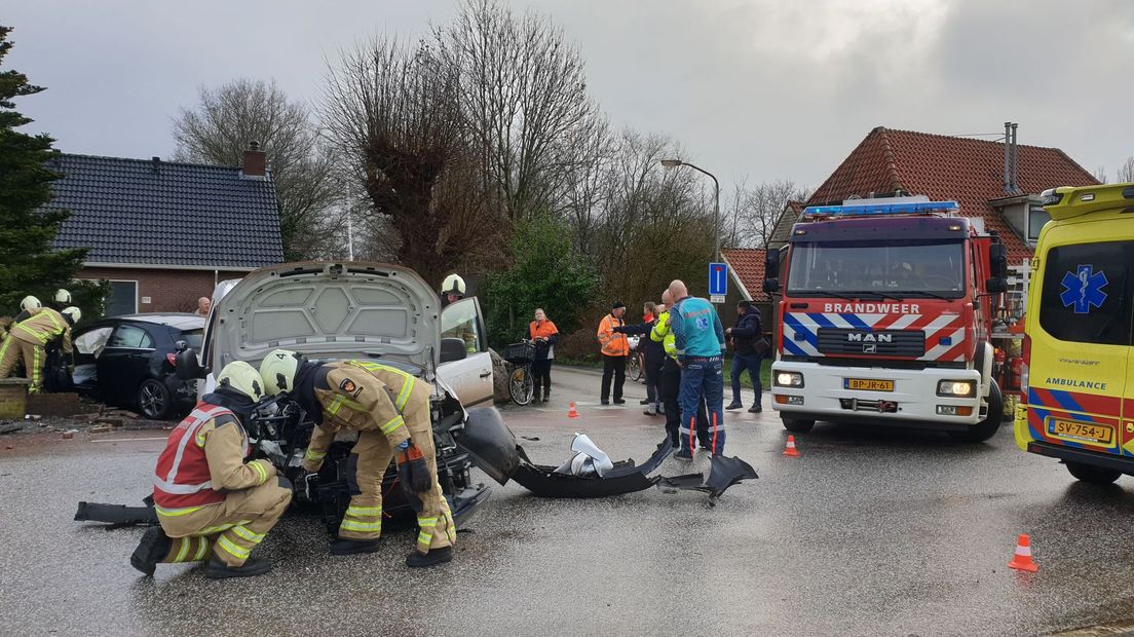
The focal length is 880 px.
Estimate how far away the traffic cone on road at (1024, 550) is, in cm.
554.5
